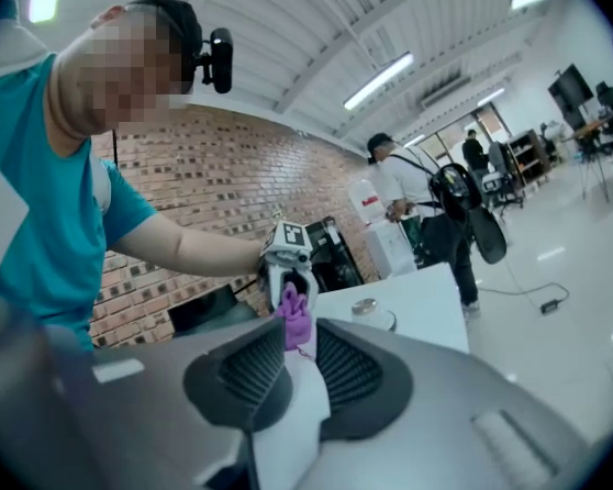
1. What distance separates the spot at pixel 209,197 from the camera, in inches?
35.5 in.
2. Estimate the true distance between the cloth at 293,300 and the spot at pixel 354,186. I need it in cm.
150.8 cm.
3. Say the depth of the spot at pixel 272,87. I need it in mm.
1581 mm.
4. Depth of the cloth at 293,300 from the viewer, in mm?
246 mm.
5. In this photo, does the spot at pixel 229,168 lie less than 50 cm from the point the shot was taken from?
No.
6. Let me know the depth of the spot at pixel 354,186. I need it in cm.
151.9 cm.
